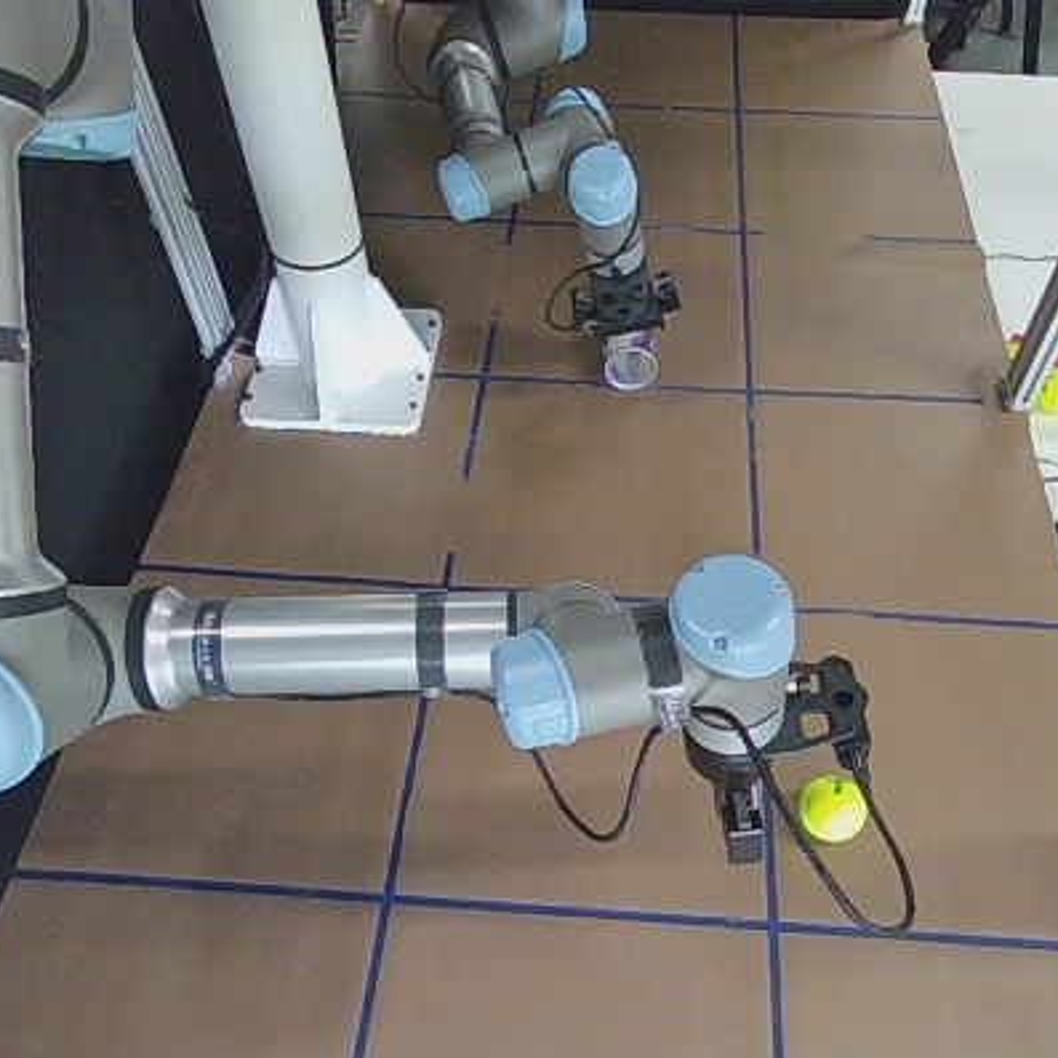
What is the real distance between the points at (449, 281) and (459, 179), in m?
0.428
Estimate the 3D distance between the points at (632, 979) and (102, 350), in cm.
104.6
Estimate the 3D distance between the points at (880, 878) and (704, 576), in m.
0.576
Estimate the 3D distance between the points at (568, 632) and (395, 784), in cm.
54.0
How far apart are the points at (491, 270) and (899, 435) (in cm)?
71.5
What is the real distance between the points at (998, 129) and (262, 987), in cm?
215.8
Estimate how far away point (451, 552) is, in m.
1.287
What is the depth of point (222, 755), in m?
1.118
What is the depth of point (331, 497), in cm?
134.0
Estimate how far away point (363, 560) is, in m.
1.273
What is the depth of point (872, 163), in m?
1.823
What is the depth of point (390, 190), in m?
1.763
